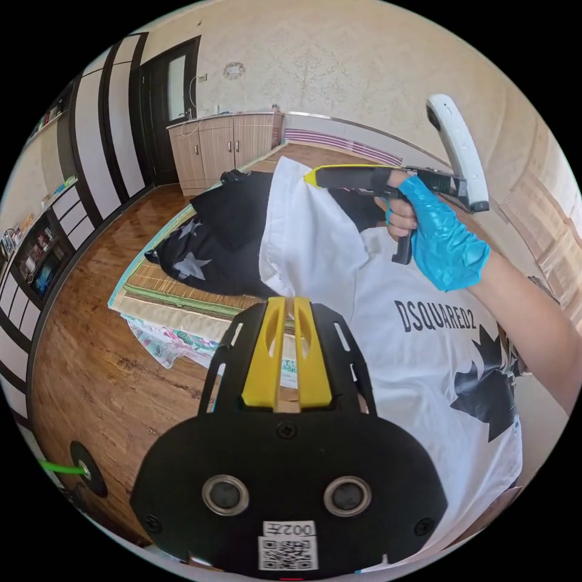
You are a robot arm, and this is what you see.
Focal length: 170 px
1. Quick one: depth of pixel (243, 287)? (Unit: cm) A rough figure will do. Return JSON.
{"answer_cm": 29}
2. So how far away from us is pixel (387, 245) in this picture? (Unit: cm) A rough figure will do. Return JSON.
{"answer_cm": 40}
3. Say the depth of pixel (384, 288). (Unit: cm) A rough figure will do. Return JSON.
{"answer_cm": 32}
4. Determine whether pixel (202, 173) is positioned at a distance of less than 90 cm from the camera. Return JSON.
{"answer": false}
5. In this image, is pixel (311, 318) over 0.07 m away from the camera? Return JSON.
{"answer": true}
